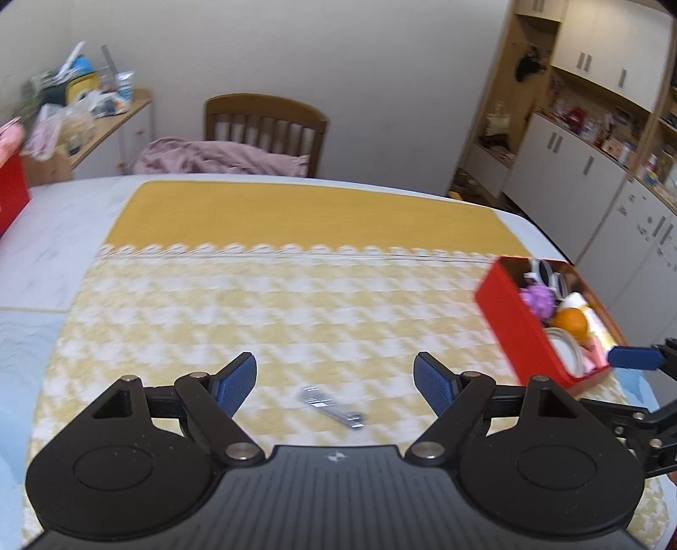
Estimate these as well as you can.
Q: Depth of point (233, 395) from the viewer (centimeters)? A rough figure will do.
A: 11 centimeters
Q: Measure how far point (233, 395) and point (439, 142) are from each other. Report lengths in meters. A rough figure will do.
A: 1.38 meters
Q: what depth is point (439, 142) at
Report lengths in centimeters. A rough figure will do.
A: 123 centimeters
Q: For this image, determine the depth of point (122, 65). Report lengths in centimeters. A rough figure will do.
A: 71 centimeters
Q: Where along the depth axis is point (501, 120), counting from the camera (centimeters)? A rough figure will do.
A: 251 centimeters
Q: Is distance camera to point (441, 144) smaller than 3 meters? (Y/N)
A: Y
